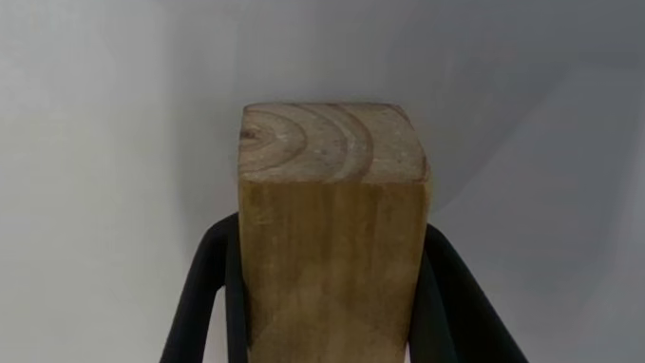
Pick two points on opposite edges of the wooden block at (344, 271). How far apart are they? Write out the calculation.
Real size ≈ 2.9 cm
Endpoints: (242, 271), (419, 271)
Apparent size = 419 − 242 = 177 px
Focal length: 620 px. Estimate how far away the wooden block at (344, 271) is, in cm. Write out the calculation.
Distance = focal length × real size / apparent size = 620 × 2.9 / 177 = 10.2 cm
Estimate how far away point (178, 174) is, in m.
0.126
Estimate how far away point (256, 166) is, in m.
0.095
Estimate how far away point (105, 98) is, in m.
0.119
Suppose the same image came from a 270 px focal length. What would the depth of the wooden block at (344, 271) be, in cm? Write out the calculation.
Distance = focal length × real size / apparent size = 270 × 2.9 / 177 = 4.4 cm
